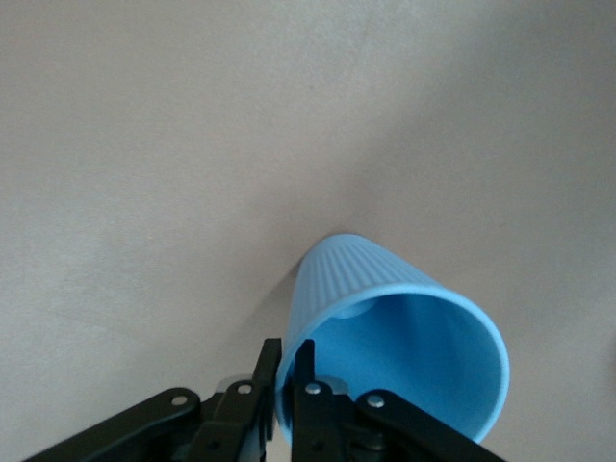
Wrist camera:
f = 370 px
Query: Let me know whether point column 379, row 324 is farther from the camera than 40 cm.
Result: No
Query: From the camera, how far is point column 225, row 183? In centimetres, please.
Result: 20.7 cm
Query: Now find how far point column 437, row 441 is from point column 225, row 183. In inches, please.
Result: 6.3 in
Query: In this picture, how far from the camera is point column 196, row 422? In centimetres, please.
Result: 10.8 cm
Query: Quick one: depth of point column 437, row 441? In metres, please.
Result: 0.094 m
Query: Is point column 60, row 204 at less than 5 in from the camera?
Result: No
